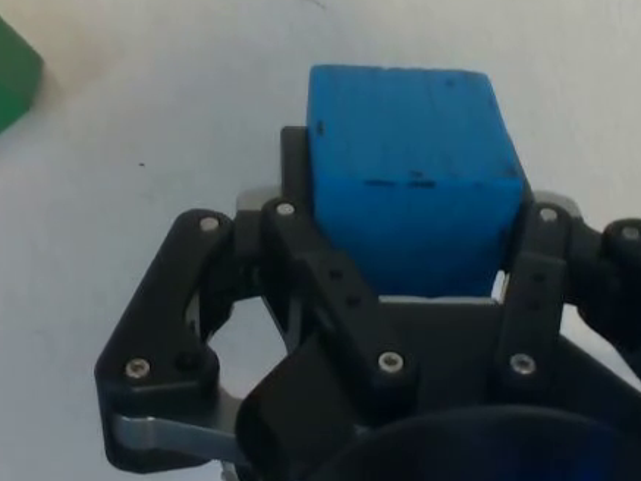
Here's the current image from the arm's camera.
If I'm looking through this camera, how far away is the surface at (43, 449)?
60.7 centimetres.

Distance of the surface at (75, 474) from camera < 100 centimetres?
Yep.

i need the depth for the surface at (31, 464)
61.4 centimetres.

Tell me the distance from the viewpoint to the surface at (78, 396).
57.8 centimetres.

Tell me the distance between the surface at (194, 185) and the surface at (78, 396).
18.4 centimetres.

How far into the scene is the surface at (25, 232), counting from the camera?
49.5 centimetres.

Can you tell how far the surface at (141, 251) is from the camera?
51.1 centimetres.

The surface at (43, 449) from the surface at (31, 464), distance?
1.8 centimetres.

